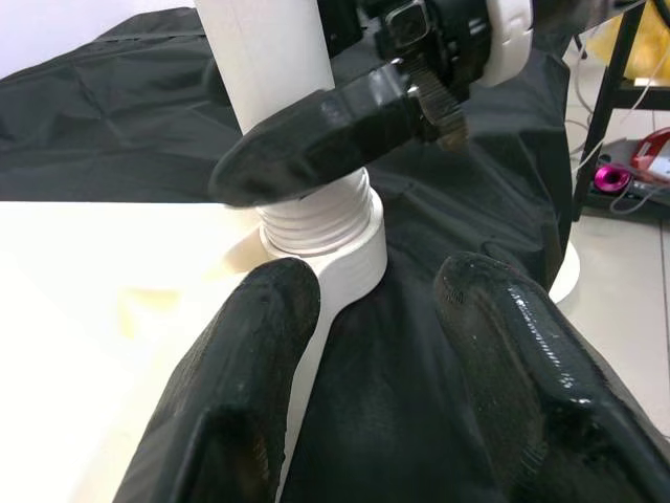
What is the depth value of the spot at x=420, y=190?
Around 23.9 cm
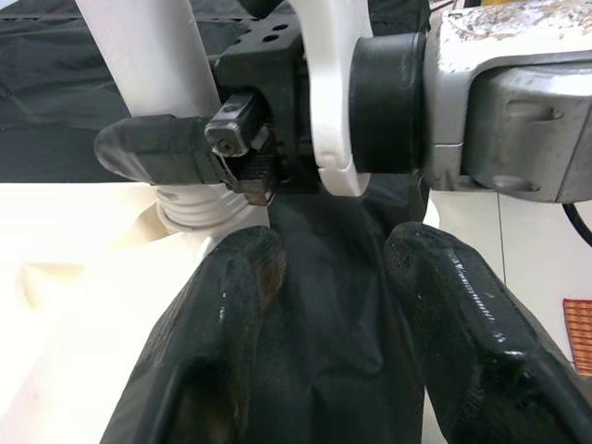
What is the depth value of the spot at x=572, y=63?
Around 8.3 cm
